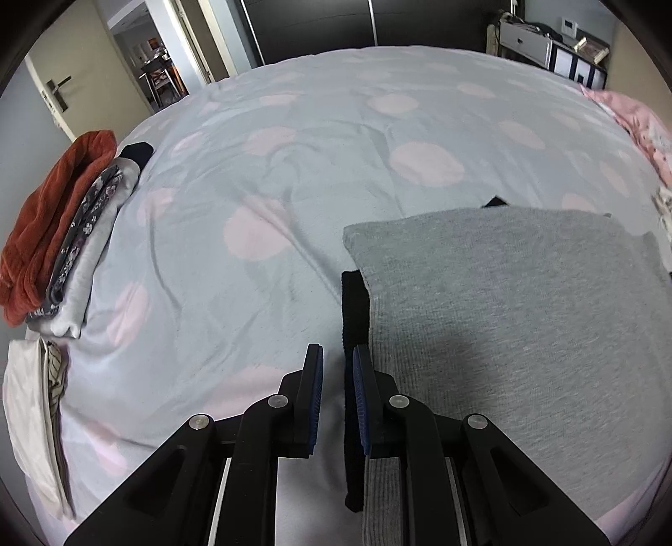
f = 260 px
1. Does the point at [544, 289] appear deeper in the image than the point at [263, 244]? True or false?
False.
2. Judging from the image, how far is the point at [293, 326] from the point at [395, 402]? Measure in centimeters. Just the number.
9.8
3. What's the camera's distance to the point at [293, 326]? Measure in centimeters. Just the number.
16.2
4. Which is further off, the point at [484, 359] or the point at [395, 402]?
point at [484, 359]
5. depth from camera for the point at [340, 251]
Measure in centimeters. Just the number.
18.2
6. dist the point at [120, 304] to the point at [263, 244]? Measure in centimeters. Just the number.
17.8
